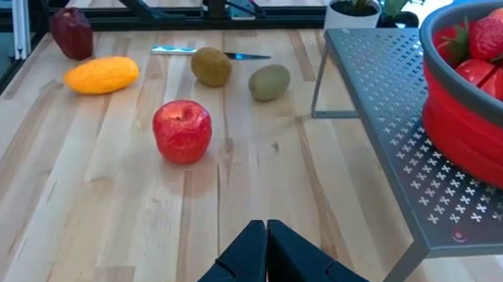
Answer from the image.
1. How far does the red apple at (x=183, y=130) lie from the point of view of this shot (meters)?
0.399 meters
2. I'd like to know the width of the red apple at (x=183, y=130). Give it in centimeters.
7.0 centimeters
